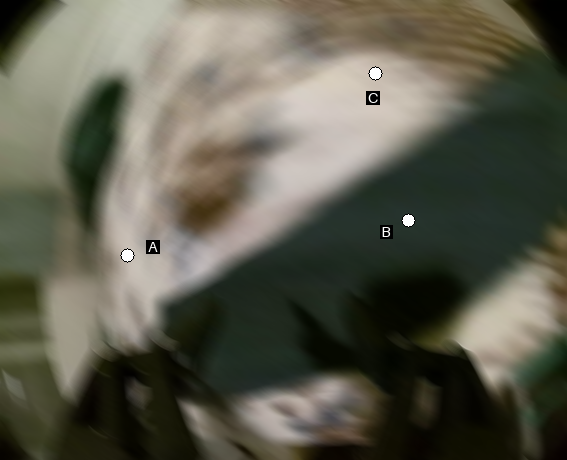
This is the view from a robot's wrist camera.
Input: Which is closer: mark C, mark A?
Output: mark C
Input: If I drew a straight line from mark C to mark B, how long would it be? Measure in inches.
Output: 4.8 in
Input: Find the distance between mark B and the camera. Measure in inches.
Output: 4.9 in
